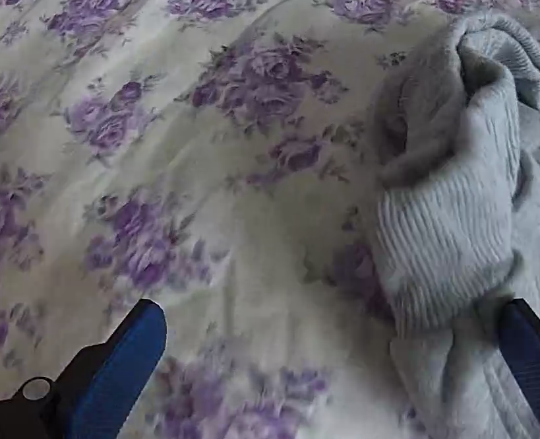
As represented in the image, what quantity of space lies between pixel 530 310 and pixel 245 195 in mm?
114

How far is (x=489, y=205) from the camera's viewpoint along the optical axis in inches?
3.75

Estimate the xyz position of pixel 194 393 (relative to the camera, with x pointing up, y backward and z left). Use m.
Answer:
(-0.059, -0.129, 0.027)

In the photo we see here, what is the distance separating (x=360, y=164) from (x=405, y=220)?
7.4 centimetres

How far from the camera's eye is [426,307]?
3.91 inches

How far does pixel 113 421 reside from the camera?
0.266 ft

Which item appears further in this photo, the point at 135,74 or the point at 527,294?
the point at 135,74

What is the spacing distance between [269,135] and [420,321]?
11.0 cm

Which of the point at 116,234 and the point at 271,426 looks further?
the point at 116,234

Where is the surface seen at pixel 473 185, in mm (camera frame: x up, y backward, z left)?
(8, -93, -51)

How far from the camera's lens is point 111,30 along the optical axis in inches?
8.68

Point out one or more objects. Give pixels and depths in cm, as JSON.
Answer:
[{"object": "ribbed cuff", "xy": [440, 247], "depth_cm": 9.6}]

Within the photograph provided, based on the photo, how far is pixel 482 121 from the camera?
0.097 metres

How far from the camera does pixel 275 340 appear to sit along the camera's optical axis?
0.446 ft

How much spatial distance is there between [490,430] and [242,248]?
4.22 inches

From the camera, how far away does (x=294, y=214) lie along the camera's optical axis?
6.27 inches

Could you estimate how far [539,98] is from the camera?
14.5cm

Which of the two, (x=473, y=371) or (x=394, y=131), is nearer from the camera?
(x=473, y=371)
